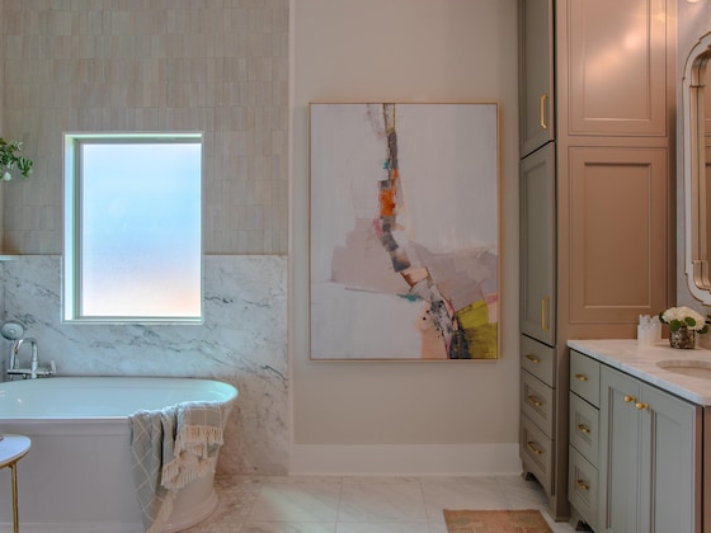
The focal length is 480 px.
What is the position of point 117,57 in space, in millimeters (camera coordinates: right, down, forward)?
(-1389, -1220, 2832)

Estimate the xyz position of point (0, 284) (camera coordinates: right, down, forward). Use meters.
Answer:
(-2.07, 0.11, 2.85)

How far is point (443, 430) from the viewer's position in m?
2.78

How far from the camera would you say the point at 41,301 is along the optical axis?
2868 millimetres

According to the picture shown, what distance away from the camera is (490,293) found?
2717 mm

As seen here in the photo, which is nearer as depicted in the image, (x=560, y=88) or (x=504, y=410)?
(x=560, y=88)

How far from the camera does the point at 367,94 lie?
9.14 ft

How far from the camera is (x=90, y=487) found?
7.07ft

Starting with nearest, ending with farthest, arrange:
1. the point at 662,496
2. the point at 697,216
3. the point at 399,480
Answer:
the point at 662,496, the point at 697,216, the point at 399,480

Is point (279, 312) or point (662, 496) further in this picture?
point (279, 312)

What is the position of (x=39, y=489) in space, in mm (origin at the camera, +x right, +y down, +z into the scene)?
(-1393, 985, 2151)

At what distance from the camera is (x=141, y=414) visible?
213 cm

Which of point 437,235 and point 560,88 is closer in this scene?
point 560,88

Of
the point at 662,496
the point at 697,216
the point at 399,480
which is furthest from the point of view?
the point at 399,480

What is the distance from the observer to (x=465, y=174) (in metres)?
2.72

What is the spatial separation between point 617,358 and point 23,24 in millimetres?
3593

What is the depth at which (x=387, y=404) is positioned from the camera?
279 cm

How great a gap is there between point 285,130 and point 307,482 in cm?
201

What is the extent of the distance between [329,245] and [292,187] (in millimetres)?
413

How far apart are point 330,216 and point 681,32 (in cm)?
190

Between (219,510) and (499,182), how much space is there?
90.1 inches

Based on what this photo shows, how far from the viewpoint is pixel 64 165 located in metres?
2.86

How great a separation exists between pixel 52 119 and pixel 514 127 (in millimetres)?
2704
